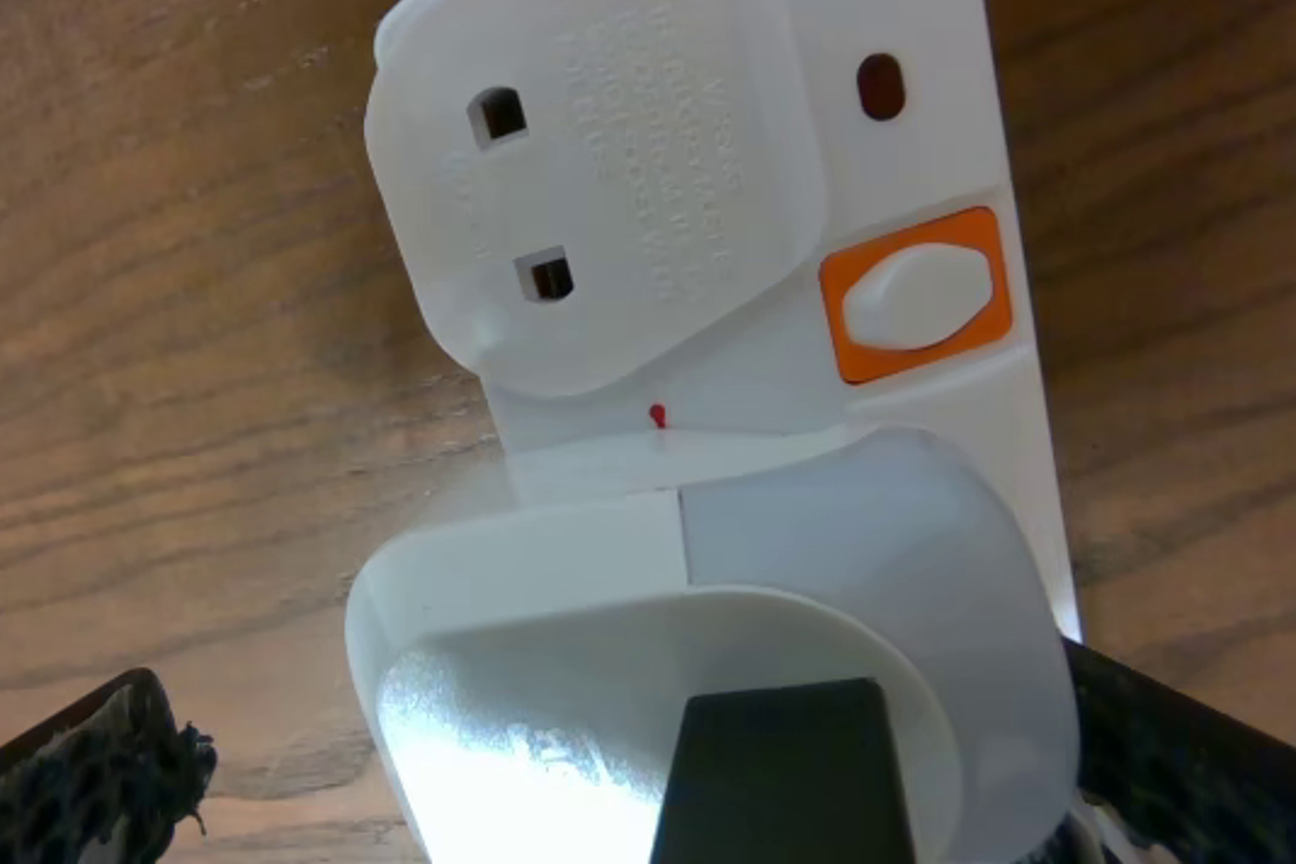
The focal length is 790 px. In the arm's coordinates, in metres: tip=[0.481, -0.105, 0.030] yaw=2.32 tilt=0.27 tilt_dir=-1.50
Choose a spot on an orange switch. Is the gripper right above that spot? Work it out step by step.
Orange switch: at (913, 297)
Spot straight below the gripper: (539, 712)
Error right in the image ≈ 0.039 m
Error up in the image ≈ 0.050 m
Image right, in the arm's axes = (cos(yaw), sin(yaw)) = (cos(2.32), sin(2.32)) = (-0.681, 0.732)
Image up, in the arm's axes = (-sin(yaw), cos(yaw)) = (-0.732, -0.681)
Move = error right · image right + error up · image up = 0.039 · (-0.681, 0.732) + 0.050 · (-0.732, -0.681) = (-0.063, -0.006) m
New position = tip + move = (0.481, -0.105) + (-0.063, -0.006) = (0.418, -0.111) m
Length of the move = √((-0.063)² + (-0.006)²) = 0.063 m
Lined up (within 0.02 m)? 0.063 ≥ 0.02, so no
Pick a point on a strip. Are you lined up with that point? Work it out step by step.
Strip: at (879, 180)
Spot straight below the gripper: (539, 712)
Error right in the image ≈ 0.035 m
Error up in the image ≈ 0.062 m
Image right, in the arm's axes = (cos(yaw), sin(yaw)) = (cos(2.32), sin(2.32)) = (-0.681, 0.732)
Image up, in the arm's axes = (-sin(yaw), cos(yaw)) = (-0.732, -0.681)
Move = error right · image right + error up · image up = 0.035 · (-0.681, 0.732) + 0.062 · (-0.732, -0.681) = (-0.069, -0.017) m
New position = tip + move = (0.481, -0.105) + (-0.069, -0.017) = (0.412, -0.122) m
Length of the move = √((-0.069)² + (-0.017)²) = 0.071 m
Lined up (within 0.02 m)? 0.071 ≥ 0.02, so no
